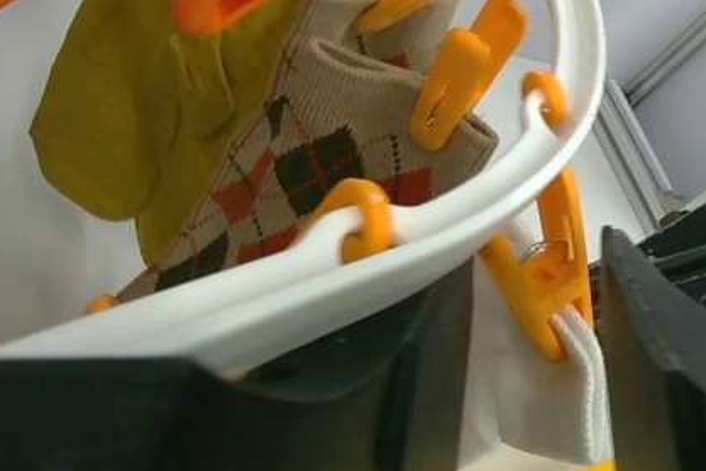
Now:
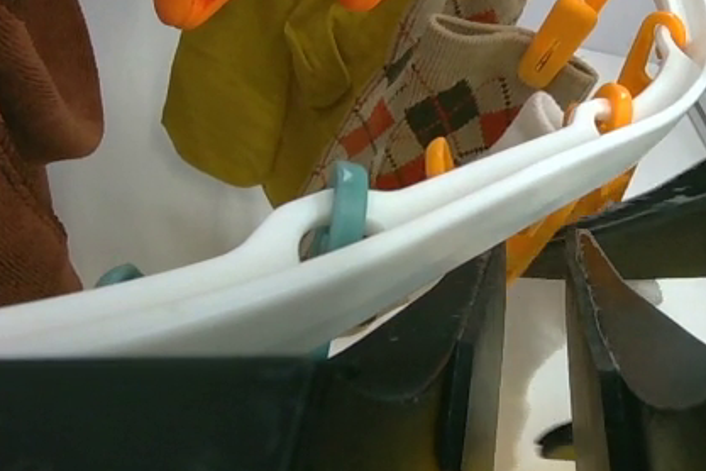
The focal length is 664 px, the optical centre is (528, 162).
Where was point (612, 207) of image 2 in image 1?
moved
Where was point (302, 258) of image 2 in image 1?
moved
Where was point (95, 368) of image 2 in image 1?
on the gripper
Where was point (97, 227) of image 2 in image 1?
out of view
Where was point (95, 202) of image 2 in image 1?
out of view
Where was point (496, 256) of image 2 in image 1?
on the gripper
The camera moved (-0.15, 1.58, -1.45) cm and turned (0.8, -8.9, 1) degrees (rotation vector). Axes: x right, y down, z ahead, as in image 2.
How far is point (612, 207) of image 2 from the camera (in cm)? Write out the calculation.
Match in image 1: it moved, so can't triangulate
Depth by eye ~ 17.1 cm
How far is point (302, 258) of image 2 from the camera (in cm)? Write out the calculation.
Match in image 1: it moved, so can't triangulate
Depth by eye ~ 9.1 cm
